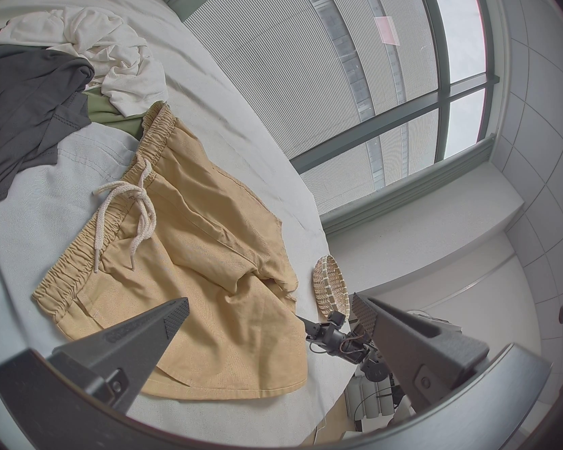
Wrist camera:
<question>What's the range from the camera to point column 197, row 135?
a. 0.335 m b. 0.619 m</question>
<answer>a.</answer>
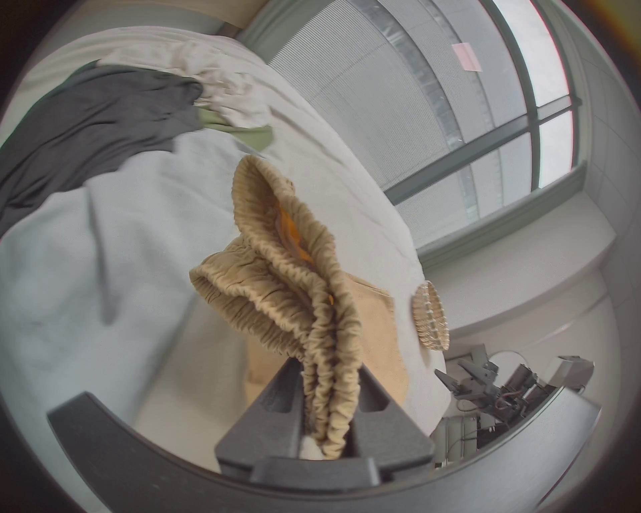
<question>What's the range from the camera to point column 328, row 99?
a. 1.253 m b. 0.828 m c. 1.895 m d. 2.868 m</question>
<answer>b.</answer>
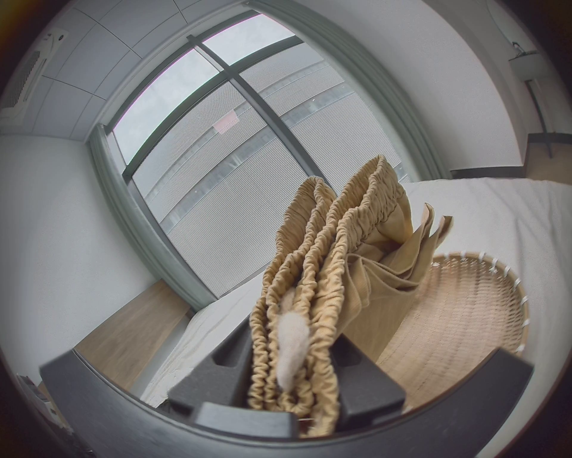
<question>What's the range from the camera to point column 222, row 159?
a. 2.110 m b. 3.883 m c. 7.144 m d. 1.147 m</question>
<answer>d.</answer>
